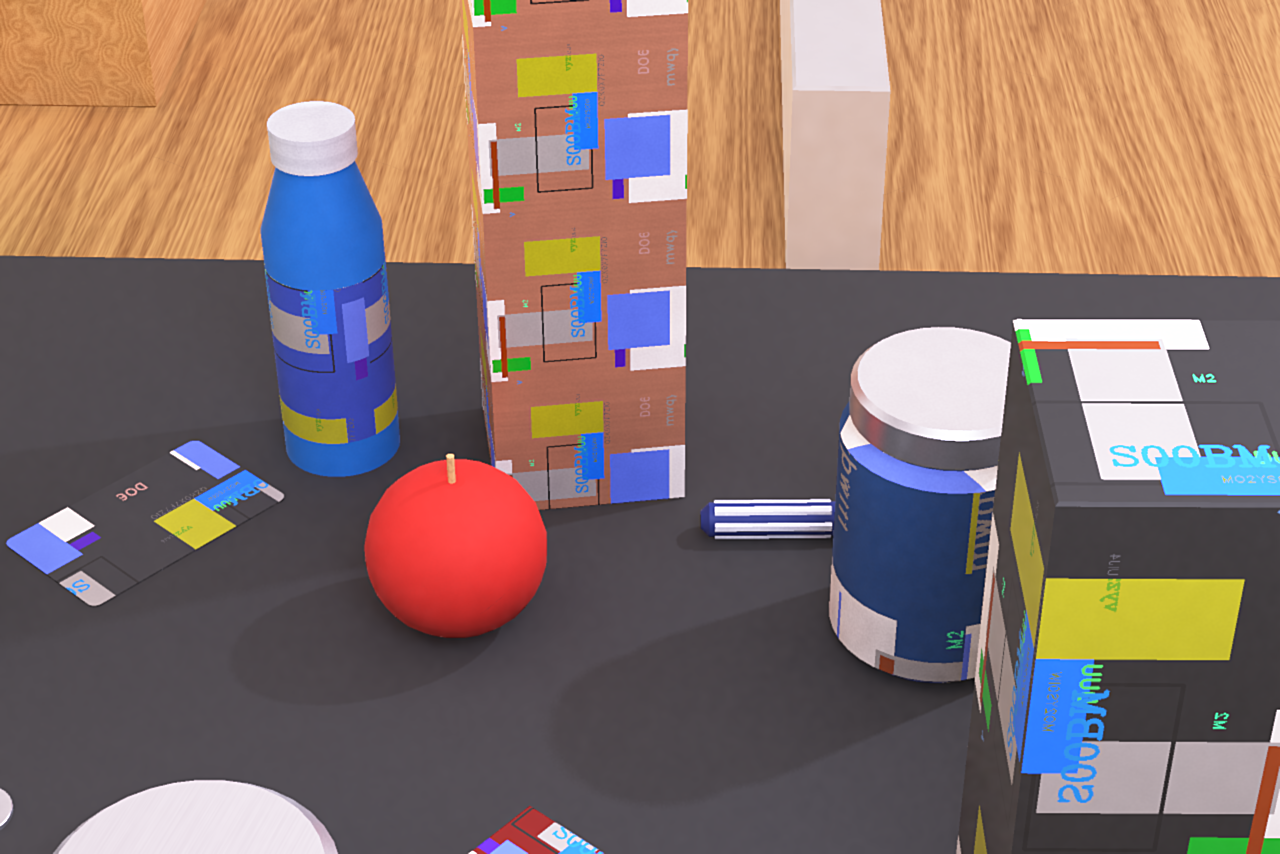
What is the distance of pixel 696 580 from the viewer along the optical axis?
2.568ft

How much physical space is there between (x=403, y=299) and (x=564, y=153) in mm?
218

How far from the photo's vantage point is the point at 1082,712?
53.4 cm

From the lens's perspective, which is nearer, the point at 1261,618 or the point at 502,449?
the point at 1261,618

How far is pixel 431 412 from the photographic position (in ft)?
2.85

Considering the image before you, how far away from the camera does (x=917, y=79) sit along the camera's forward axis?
3.01 m

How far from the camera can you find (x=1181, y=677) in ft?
1.73

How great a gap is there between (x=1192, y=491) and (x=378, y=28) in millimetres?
2754

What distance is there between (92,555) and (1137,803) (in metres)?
0.40

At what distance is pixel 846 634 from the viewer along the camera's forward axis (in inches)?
29.19

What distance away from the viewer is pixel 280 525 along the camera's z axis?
0.81 meters

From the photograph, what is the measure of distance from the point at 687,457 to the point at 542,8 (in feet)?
0.67

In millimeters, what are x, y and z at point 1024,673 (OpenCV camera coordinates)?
(93, 59, 542)

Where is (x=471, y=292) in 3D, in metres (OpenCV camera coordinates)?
(-0.070, -0.056, 0.939)

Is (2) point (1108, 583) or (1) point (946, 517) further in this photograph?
(1) point (946, 517)

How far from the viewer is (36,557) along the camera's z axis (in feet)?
2.60
